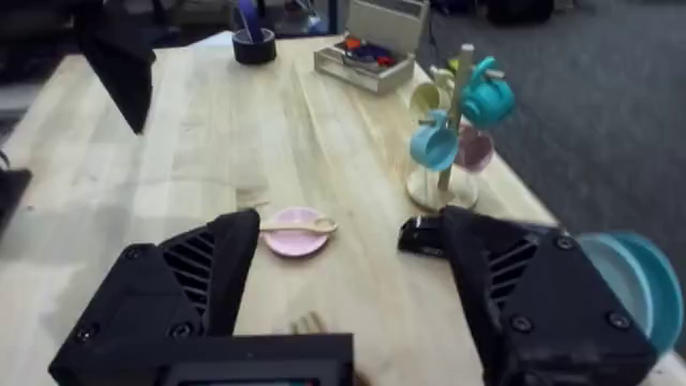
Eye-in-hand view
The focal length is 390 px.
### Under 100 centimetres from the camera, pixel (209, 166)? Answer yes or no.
yes

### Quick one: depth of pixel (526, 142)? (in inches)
The camera is 84.2 inches from pixel (526, 142).

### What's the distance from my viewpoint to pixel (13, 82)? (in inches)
Its depth is about 51.6 inches.

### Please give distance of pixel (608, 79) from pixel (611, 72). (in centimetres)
Roughly 14.1 centimetres in a straight line.

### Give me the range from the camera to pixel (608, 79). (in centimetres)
Close to 267.5 centimetres.

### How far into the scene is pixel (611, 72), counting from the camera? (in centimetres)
Somewhere near 276.1 centimetres.

